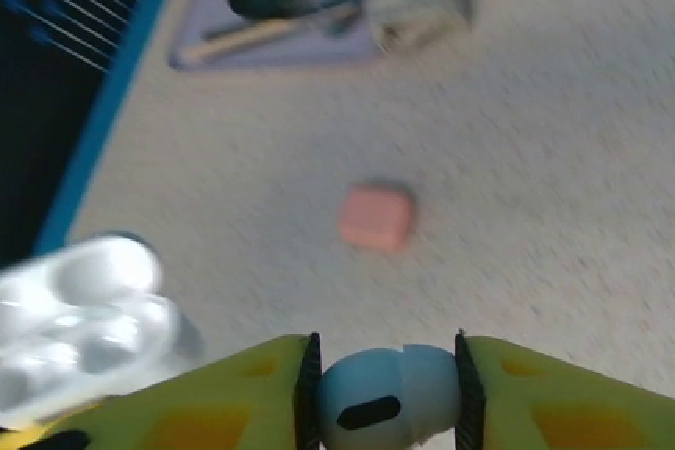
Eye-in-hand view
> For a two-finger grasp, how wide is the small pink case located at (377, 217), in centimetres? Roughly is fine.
Somewhere near 6 centimetres.
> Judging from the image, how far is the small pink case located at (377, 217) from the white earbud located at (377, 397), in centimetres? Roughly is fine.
Straight line: 36 centimetres.
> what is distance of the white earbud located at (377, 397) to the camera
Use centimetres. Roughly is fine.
Looks like 8 centimetres.
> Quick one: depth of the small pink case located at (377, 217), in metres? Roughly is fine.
Looks like 0.44 metres.
